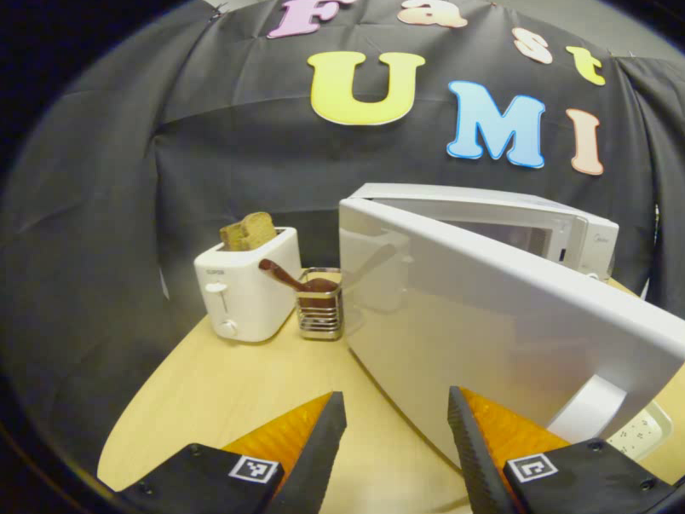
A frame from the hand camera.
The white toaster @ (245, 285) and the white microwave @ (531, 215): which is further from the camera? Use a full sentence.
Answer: Looking at the white toaster @ (245, 285) and the white microwave @ (531, 215), the one further back is the white toaster.
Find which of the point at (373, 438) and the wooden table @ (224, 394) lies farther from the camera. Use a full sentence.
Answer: Between the point at (373, 438) and the wooden table @ (224, 394), the object deeper in the scene is the wooden table @ (224, 394).
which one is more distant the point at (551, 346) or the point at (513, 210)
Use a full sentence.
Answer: Between the point at (551, 346) and the point at (513, 210), the one lying at greater depth is the point at (513, 210).
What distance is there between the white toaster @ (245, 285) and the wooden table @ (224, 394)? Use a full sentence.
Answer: Taking depth into account, the white toaster @ (245, 285) and the wooden table @ (224, 394) are 18.8 centimetres apart.
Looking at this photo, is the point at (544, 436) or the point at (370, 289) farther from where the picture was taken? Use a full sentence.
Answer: In this photo, of the point at (544, 436) and the point at (370, 289), the more distant one is the point at (370, 289).
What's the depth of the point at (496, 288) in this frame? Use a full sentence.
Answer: The distance from the camera to the point at (496, 288) is 13.1 centimetres.
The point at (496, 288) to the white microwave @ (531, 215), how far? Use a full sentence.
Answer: The 3D distance between the point at (496, 288) and the white microwave @ (531, 215) comes to 26.4 centimetres.
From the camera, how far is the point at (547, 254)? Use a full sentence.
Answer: Along the camera's viewing axis, the point at (547, 254) is 32.7 centimetres out.
